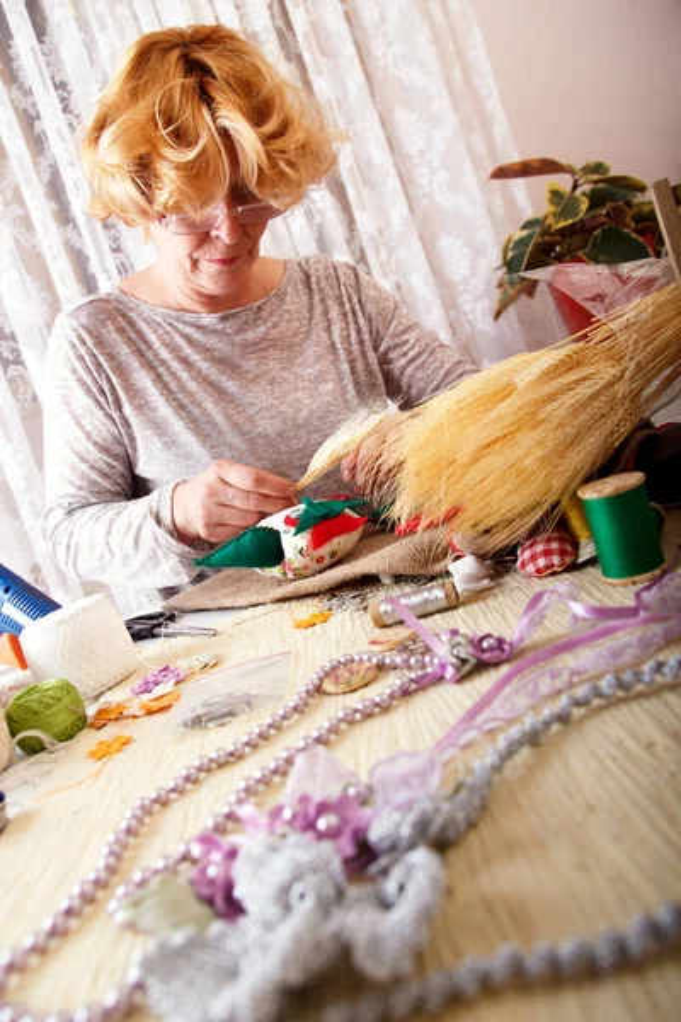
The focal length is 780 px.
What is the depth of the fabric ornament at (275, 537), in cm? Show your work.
Endpoints: (210, 570), (357, 499)
Physical size ≈ 18.4 cm
Size in the image = sqrt((357 - 210)^2 + (570 - 499)^2) = 163 px
Depth = focal length * physical size / size in the image = 780 * 18.4 / 163 = 88.0 cm
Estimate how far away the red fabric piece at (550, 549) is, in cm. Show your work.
Endpoints: (516, 566), (576, 543)
Physical size ≈ 5.7 cm
Size in the image = sqrt((576 - 516)^2 + (566 - 543)^2) = 64 px
Depth = focal length * physical size / size in the image = 780 * 5.7 / 64 = 69.5 cm
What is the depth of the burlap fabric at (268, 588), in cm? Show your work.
Endpoints: (170, 597), (449, 551)
Physical size ≈ 32.0 cm
Size in the image = sqrt((449 - 170)^2 + (597 - 551)^2) = 283 px
Depth = focal length * physical size / size in the image = 780 * 32.0 / 283 = 88.2 cm
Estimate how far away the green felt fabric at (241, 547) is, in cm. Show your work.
Endpoints: (196, 560), (283, 559)
Physical size ≈ 9.8 cm
Size in the image = sqrt((283 - 196)^2 + (560 - 559)^2) = 87 px
Depth = focal length * physical size / size in the image = 780 * 9.8 / 87 = 87.9 cm
